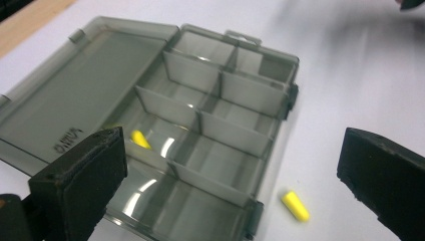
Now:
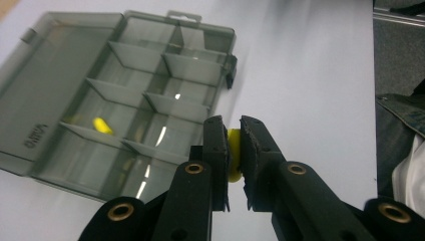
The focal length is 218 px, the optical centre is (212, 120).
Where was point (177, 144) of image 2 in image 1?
[222, 173]
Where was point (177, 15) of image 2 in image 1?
[236, 35]
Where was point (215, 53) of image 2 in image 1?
[267, 80]
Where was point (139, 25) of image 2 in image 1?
[194, 40]
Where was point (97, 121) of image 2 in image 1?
[136, 133]
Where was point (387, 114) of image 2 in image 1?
out of view
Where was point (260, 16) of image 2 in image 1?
[315, 49]
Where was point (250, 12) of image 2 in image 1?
[305, 44]
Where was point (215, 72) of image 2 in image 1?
[273, 100]
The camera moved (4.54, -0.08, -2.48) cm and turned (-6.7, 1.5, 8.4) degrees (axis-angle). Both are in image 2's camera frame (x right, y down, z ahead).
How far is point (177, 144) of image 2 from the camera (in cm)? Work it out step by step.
Same point in image 1: (222, 173)
Lens distortion: small
Corrected for the turn = (222, 173) rotated by (6.7, -1.5, -8.4) degrees = (222, 145)
Shift in x = 222 - 177 = 45 px
Pixels from centre = 222 - 212 = 10 px
Depth = (focal length × move right - pixels from centre × move ahead) / shift = (218 × 4.54 - 10 × (-2.48)) / 45 = (989.72 - (-24.8)) / 45 = 1014.52 / 45 = 22.5 cm
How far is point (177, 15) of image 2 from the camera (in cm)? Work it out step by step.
Same point in image 1: (236, 35)
Lens distortion: small
Corrected for the turn = (236, 35) rotated by (6.7, -1.5, -8.4) degrees = (216, 2)
Shift in x = 216 - 177 = 39 px
Pixels from centre = 216 - 212 = 4 px
Depth = (focal length × move right - pixels from centre × move ahead) / shift = (218 × 4.54 - 4 × (-2.48)) / 39 = (989.72 - (-9.92)) / 39 = 999.64 / 39 = 25.6 cm
